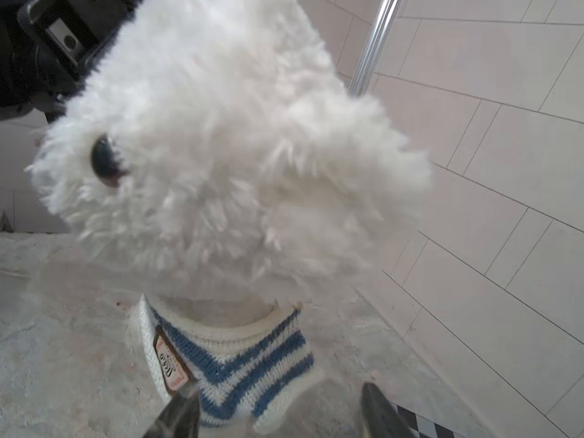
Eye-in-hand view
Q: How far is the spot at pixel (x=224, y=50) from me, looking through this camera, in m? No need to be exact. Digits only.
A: 0.08
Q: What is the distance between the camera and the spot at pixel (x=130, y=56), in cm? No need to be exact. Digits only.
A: 9
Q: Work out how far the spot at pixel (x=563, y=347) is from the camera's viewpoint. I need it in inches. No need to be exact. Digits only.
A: 20
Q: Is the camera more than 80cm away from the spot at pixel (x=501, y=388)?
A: No.
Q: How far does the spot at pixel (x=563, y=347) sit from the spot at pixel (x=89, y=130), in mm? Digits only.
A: 661
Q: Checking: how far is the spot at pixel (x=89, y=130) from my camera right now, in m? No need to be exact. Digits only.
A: 0.08
